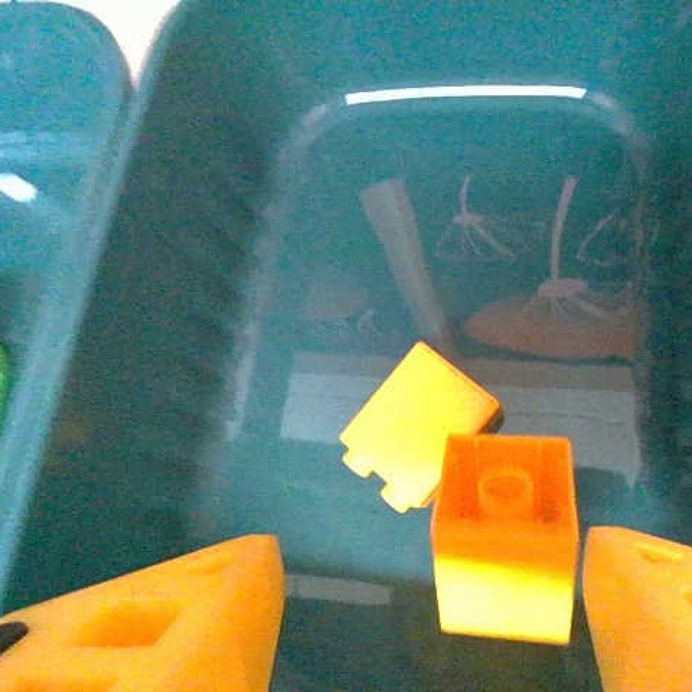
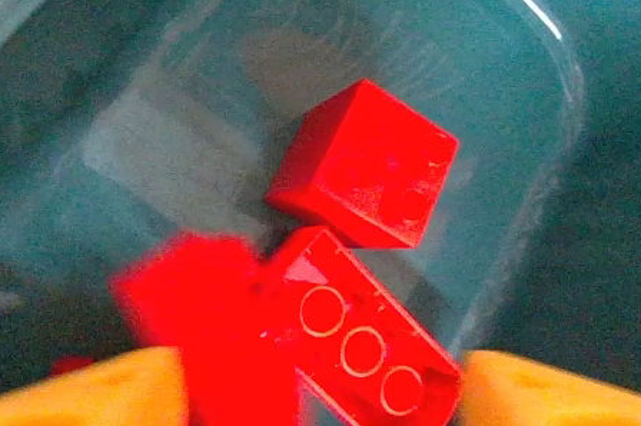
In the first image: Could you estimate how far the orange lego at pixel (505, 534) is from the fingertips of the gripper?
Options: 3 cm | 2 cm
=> 3 cm
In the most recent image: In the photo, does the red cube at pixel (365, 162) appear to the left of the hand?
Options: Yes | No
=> No
